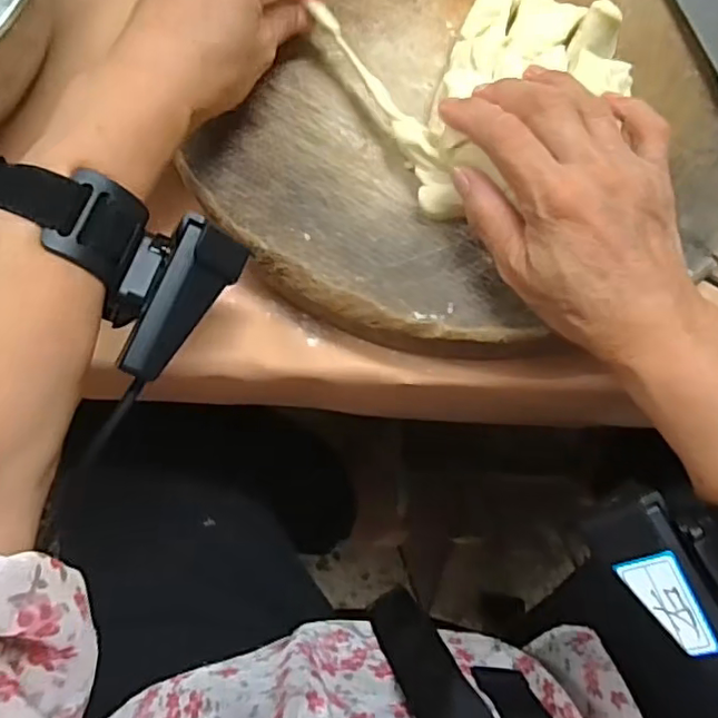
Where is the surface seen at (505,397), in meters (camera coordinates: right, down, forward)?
(0.078, 0.019, 0.343)

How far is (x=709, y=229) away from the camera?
31.8cm

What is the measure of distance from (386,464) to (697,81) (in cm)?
57.4

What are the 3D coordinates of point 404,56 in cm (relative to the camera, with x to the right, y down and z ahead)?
(2.6, -17.3, 34.8)

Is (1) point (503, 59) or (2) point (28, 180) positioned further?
(1) point (503, 59)

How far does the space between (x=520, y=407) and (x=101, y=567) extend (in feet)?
0.908

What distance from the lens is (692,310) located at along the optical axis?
0.265 metres

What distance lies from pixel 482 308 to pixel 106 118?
18.6 centimetres

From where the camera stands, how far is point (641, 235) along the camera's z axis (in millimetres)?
264

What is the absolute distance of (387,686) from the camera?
362 millimetres

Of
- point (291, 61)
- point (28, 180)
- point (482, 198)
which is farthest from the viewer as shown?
point (291, 61)

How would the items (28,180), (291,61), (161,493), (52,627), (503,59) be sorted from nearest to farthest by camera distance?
(52,627)
(28,180)
(503,59)
(291,61)
(161,493)

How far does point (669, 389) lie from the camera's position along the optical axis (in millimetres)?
258

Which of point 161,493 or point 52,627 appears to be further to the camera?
point 161,493

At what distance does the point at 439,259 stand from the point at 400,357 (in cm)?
5.9

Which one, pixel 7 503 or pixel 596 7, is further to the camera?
pixel 596 7

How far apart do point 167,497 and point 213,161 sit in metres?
0.244

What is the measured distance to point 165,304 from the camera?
0.900ft

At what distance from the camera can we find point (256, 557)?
1.597ft

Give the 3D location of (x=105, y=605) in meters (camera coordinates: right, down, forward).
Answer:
(-0.156, 0.149, 0.416)

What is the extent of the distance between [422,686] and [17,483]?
0.219 meters

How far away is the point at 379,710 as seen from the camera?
343 mm

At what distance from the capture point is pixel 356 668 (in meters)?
0.380
